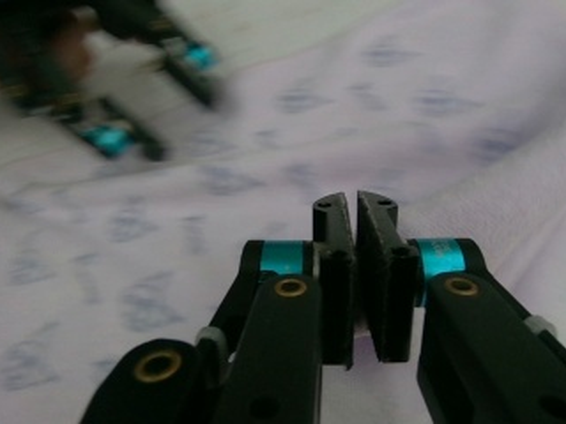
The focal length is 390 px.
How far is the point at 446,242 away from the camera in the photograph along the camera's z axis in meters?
0.085

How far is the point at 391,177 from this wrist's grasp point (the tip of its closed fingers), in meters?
0.081

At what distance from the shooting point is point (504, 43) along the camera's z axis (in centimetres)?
20.8

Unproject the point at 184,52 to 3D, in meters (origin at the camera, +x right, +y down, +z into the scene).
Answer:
(-0.054, -0.088, 0.216)

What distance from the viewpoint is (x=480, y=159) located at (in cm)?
17.3

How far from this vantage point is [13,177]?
0.843 ft

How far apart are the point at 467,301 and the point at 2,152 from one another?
31.1cm

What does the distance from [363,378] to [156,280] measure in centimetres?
10.4

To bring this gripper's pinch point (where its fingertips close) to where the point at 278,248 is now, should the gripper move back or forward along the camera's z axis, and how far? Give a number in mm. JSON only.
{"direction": "back", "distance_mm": 22}

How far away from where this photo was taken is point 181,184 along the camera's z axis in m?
0.214

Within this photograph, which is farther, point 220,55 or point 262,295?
point 220,55

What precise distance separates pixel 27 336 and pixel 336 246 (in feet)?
0.574

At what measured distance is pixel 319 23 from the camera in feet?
0.855

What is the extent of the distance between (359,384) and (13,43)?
0.692ft

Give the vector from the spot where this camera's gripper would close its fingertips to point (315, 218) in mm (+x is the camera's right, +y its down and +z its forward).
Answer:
(-7, -5, 5)

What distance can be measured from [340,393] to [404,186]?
0.094 meters

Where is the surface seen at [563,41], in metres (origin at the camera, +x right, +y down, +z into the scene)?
(0.153, -0.093, 0.198)

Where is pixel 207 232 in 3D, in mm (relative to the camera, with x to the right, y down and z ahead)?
(-36, 10, 192)

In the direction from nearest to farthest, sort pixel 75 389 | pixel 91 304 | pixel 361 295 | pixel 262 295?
pixel 262 295 → pixel 361 295 → pixel 75 389 → pixel 91 304

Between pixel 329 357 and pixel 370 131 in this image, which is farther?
pixel 370 131

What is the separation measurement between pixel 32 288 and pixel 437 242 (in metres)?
0.203

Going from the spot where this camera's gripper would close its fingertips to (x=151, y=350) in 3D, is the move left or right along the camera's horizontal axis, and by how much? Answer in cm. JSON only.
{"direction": "left", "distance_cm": 3.7}

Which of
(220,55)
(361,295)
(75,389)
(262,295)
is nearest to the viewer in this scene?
(262,295)

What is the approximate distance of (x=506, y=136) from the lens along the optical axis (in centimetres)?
17.6

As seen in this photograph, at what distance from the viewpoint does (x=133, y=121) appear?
19.4cm

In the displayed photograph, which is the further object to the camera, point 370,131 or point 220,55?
point 220,55

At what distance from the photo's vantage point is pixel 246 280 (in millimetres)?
83
